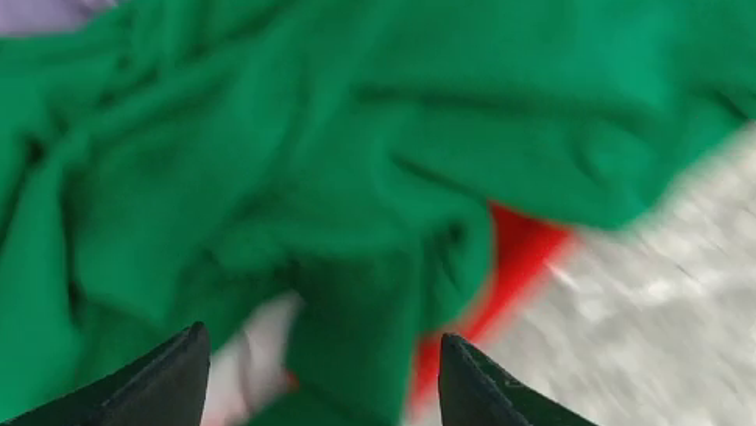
How far away is the green cloth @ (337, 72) from the hand's fingertips? Roughly is fine. Write numbers in words.
Answer: eight centimetres
